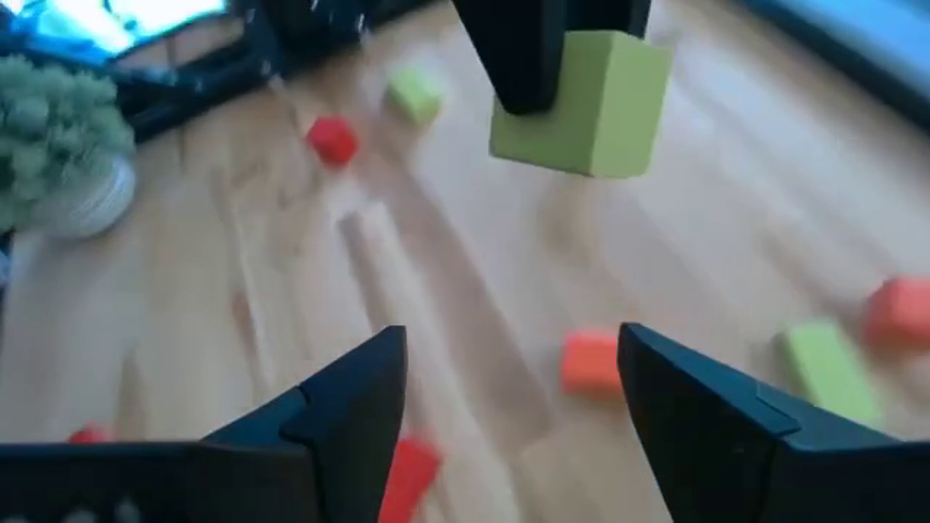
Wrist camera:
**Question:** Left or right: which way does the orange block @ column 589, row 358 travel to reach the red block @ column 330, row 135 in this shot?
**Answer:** Left

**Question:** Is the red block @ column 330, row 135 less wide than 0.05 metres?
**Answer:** Yes

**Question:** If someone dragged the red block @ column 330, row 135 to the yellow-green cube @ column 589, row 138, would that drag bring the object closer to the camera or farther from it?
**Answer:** Closer

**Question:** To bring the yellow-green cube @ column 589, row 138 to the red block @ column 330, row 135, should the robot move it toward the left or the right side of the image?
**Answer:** Left

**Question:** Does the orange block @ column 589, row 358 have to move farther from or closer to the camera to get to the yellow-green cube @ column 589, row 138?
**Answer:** Closer

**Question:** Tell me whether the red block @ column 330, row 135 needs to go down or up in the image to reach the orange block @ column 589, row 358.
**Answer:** Down

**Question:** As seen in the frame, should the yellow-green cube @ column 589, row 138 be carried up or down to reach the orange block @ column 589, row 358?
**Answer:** Down

